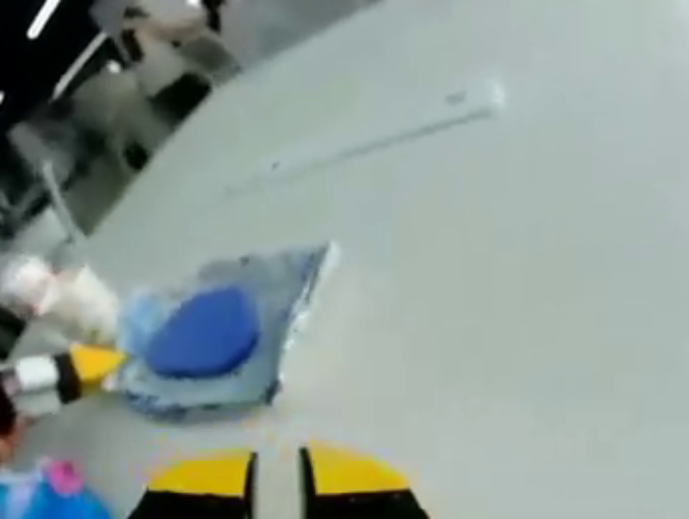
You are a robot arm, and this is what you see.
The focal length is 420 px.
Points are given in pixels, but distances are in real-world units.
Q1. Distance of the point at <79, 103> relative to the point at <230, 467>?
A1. around 4764 mm

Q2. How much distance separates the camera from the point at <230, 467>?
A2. around 83 mm

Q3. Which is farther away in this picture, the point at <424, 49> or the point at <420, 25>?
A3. the point at <420, 25>

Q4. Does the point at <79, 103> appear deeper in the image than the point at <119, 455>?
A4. yes

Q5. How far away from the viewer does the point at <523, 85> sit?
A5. around 304 mm

